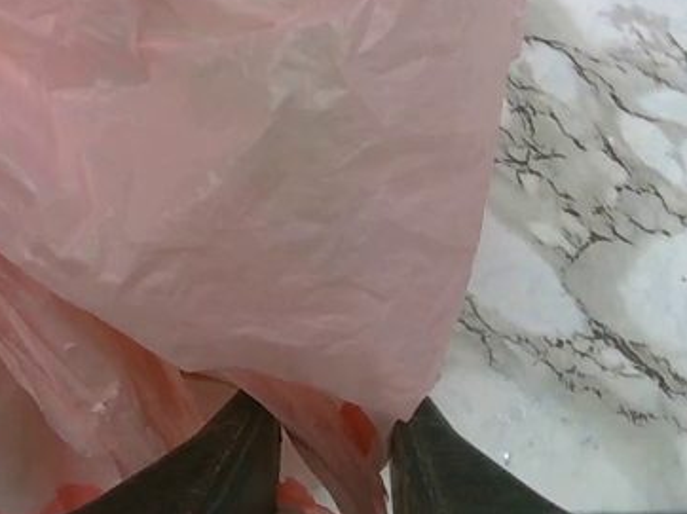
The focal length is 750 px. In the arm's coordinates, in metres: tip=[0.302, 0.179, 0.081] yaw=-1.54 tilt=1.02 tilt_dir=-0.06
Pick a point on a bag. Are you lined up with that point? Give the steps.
Bag: at (162, 90)
Spot straight below the gripper: (333, 392)
Error right in the image ≈ -0.033 m
Error up in the image ≈ 0.056 m
Image right, in the arm's axes = (cos(yaw), sin(yaw)) = (cos(-1.54), sin(-1.54)) = (0.031, -1.000)
Image up, in the arm's axes = (-sin(yaw), cos(yaw)) = (1.000, 0.031)
Move = error right × image right + error up × image up = -0.033 × (0.031, -1.000) + 0.056 × (1.000, 0.031) = (0.055, 0.035) m
New position = tip + move = (0.302, 0.179) + (0.055, 0.035) = (0.357, 0.214) m
Length of the move = √(0.055² + 0.035²) = 0.065 m
Lined up (within 0.02 m)? 0.065 ≥ 0.02, so no
